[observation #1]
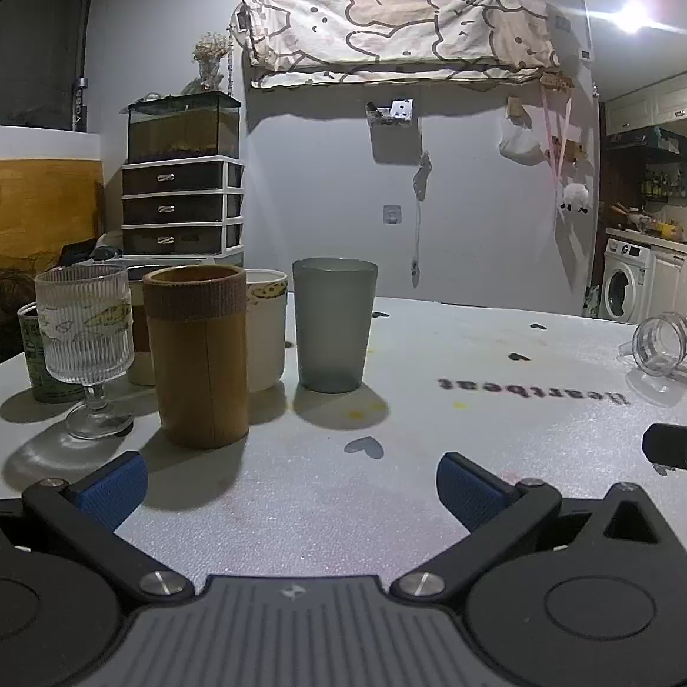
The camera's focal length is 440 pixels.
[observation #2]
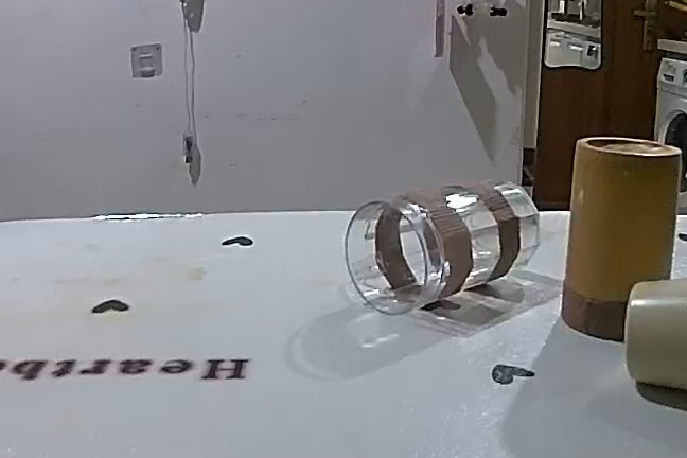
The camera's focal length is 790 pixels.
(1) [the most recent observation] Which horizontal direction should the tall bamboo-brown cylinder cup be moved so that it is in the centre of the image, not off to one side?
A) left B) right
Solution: A) left
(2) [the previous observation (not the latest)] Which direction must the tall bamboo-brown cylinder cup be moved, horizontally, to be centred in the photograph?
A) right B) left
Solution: A) right
